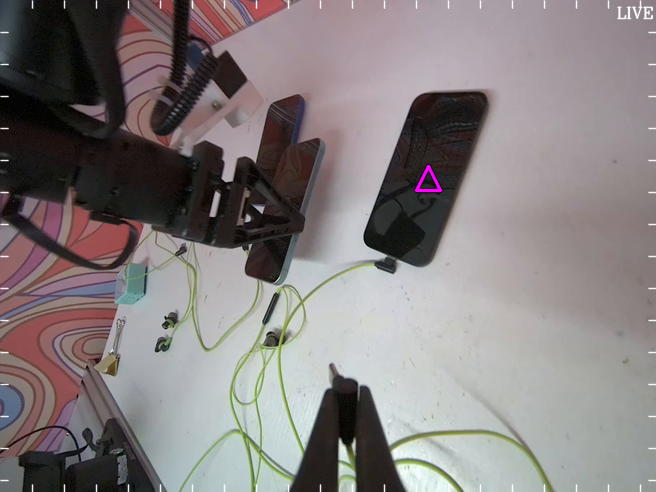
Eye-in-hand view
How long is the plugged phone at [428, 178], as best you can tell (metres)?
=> 0.15 m.
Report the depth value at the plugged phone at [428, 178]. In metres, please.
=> 0.25 m.
